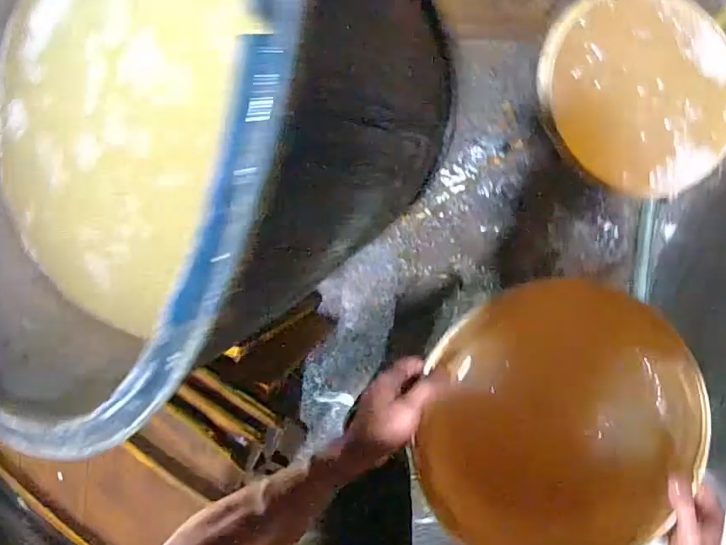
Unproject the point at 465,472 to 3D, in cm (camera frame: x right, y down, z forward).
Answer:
(10.4, 22.1, 53.6)

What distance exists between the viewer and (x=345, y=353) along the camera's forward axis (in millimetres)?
1226

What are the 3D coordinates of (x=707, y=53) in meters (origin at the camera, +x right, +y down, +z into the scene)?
(0.477, -0.317, 0.573)

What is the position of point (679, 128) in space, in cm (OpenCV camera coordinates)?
(43.8, -20.5, 61.4)

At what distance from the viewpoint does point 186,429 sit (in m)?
0.60

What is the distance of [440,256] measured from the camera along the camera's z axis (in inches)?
44.13

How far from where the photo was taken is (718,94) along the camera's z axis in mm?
588

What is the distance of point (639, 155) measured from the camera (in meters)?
0.64

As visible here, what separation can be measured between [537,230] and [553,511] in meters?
0.66

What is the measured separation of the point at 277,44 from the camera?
22.4 cm

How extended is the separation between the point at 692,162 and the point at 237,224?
0.67m

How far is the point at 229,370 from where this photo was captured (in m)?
1.29

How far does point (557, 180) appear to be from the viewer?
1025mm

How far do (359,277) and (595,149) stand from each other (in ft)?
2.06

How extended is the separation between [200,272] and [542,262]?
946 mm

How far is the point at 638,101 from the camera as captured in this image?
623mm
